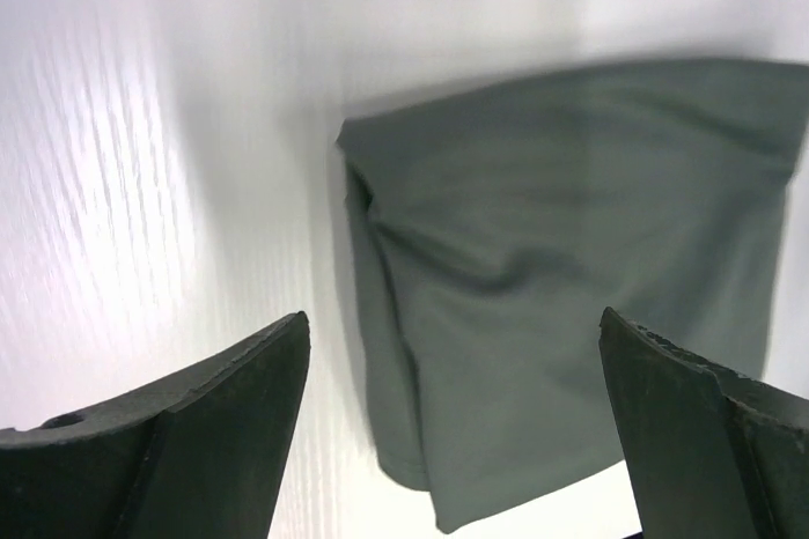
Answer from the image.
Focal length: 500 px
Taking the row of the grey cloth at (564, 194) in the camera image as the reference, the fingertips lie below it.
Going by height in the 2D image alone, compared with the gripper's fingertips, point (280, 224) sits higher.
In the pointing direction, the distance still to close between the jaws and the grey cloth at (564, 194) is 8.6 centimetres.
